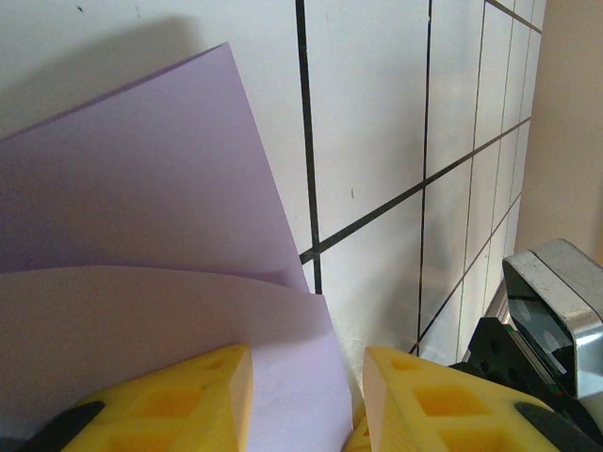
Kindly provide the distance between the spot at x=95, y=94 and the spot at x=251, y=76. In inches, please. 1.5 inches
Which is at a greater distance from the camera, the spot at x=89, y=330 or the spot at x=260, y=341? the spot at x=260, y=341
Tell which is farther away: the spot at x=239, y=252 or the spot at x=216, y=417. the spot at x=239, y=252
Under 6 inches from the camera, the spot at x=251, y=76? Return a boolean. true
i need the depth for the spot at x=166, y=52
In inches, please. 2.8 inches
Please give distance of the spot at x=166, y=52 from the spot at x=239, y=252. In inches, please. 1.9 inches
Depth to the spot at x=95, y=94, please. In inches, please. 2.5 inches
